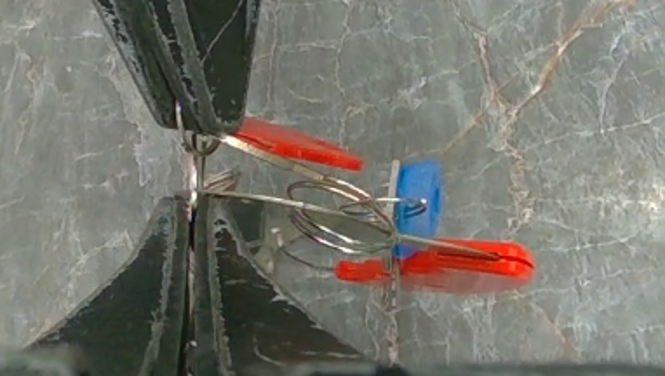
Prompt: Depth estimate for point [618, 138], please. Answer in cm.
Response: ~27.8 cm

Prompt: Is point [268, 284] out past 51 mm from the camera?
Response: yep

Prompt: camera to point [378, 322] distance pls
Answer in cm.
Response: ~28.7 cm

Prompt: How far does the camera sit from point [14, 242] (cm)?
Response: ~33.9 cm

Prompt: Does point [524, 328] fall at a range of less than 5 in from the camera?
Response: nope

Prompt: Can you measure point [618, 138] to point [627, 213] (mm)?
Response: ~26 mm

